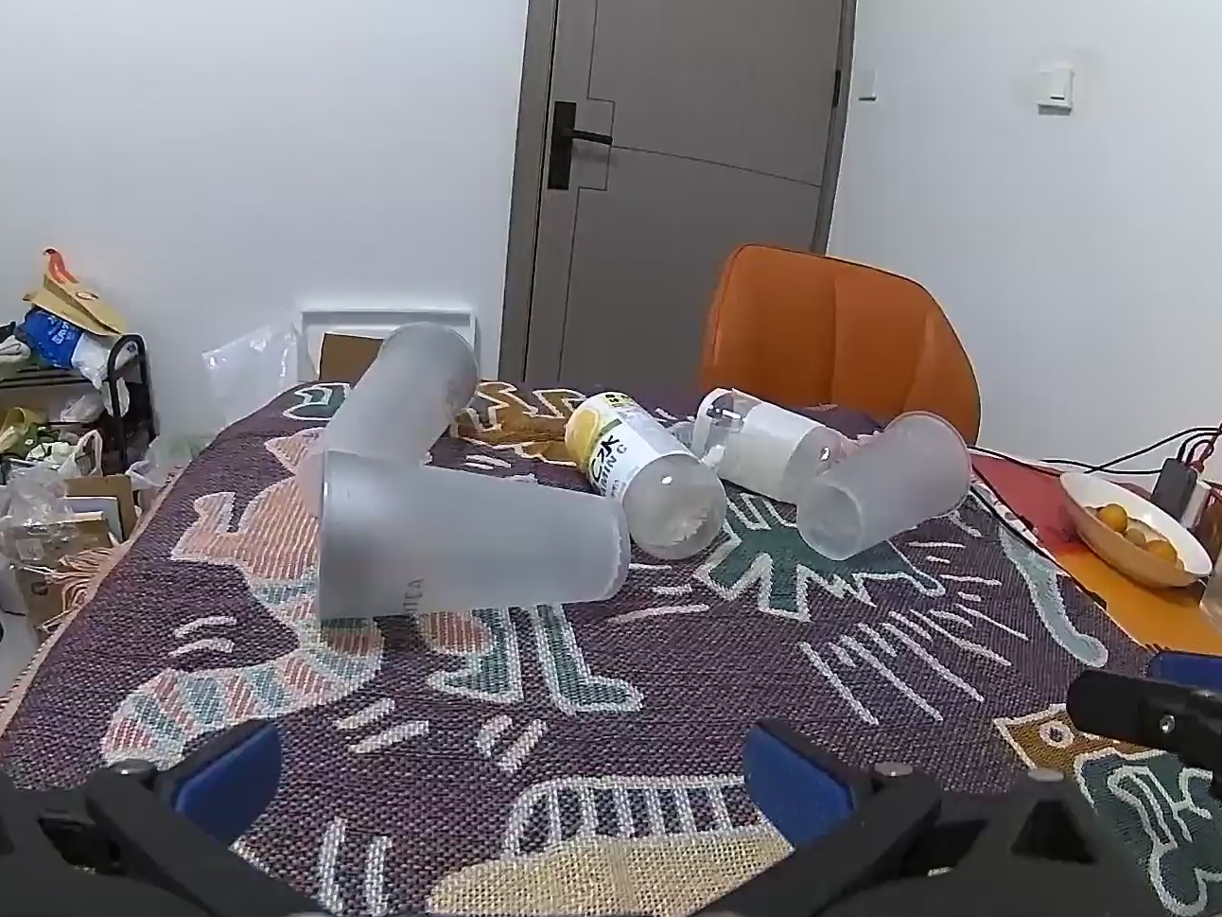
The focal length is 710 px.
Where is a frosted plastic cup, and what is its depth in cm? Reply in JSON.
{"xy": [410, 538], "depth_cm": 30.6}
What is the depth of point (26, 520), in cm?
105.5
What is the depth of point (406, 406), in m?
0.46
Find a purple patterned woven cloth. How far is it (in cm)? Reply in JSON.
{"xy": [535, 761], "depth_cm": 27.7}
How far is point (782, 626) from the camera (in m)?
0.36
